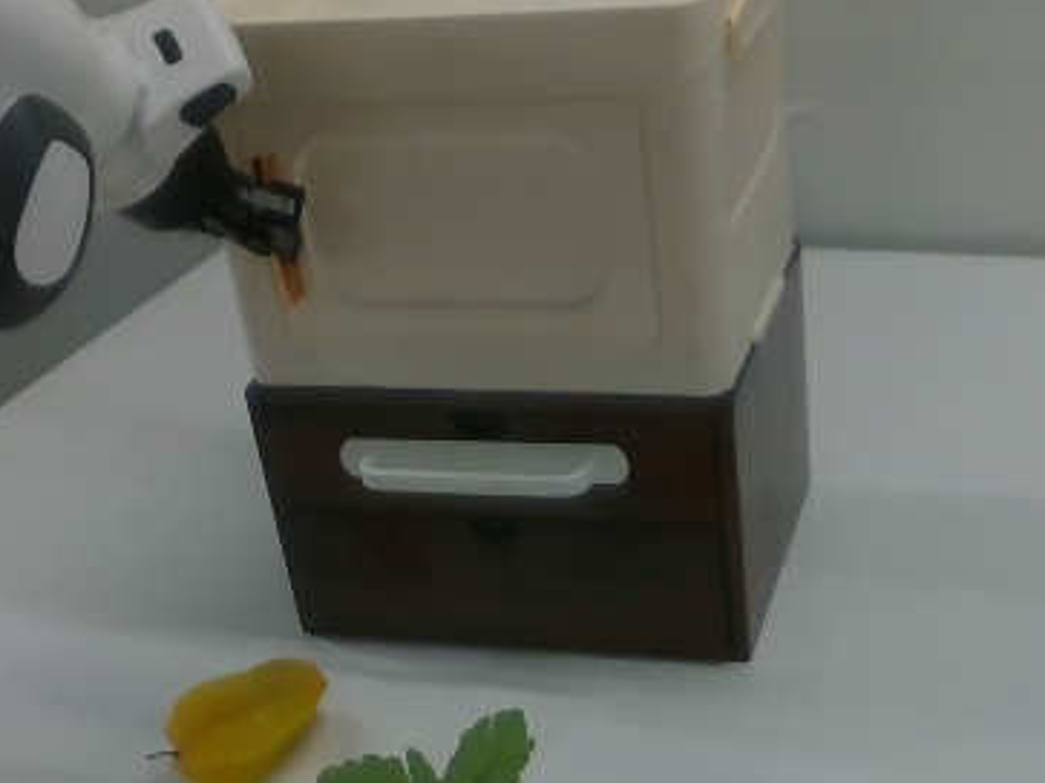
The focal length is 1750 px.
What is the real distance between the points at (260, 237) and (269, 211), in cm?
4.4
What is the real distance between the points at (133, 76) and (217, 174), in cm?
9.8
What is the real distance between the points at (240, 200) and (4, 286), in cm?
21.5
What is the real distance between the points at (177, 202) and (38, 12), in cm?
16.7
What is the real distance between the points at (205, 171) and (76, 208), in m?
0.141
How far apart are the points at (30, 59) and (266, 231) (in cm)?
26.7
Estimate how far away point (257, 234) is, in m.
1.087
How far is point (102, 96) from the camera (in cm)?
89.8
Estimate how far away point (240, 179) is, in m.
1.031
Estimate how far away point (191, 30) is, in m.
0.937
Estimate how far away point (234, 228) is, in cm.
106.5
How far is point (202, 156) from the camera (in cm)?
99.2
